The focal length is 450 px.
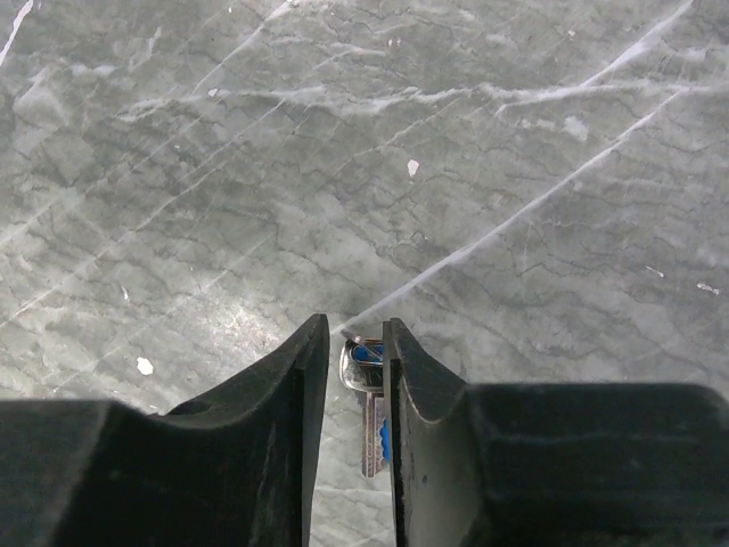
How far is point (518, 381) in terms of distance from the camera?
15.6 centimetres

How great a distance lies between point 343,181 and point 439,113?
0.040 meters

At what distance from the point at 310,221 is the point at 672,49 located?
0.425ft

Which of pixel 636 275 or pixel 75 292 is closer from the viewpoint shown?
pixel 636 275

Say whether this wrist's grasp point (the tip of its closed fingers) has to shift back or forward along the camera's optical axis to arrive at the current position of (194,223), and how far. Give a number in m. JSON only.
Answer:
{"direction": "forward", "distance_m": 0.020}

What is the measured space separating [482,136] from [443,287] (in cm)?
5.3

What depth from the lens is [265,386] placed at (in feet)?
0.280

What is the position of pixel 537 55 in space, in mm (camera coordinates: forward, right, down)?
(145, 54, -70)

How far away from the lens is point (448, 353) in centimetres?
15.9

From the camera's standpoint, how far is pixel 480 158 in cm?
15.1

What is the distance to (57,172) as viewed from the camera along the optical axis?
0.582 ft

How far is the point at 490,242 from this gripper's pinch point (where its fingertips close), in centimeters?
5.1

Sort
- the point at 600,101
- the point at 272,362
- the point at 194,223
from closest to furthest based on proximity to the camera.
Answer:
the point at 272,362 < the point at 600,101 < the point at 194,223

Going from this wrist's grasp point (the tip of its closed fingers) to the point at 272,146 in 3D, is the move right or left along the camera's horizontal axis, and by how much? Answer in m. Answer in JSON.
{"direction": "left", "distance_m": 0.033}

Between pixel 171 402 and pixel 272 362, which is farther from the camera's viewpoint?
pixel 171 402

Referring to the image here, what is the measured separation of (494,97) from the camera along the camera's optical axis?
149 mm

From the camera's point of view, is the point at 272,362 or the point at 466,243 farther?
the point at 466,243

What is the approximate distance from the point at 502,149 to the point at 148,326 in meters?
0.149

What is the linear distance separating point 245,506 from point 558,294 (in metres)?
0.123

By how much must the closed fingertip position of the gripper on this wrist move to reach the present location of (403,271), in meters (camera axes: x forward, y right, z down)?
(0.009, 0.014, -0.016)

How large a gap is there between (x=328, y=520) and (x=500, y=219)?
0.428 ft

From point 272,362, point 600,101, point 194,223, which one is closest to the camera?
point 272,362

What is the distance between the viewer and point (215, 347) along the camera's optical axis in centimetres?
17.3

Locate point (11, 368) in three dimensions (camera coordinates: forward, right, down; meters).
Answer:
(0.189, -0.155, 0.042)

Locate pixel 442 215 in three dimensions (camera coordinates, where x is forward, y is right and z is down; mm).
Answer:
(155, 24, -19)

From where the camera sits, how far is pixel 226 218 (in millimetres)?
168

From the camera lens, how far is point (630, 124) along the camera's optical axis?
143 millimetres
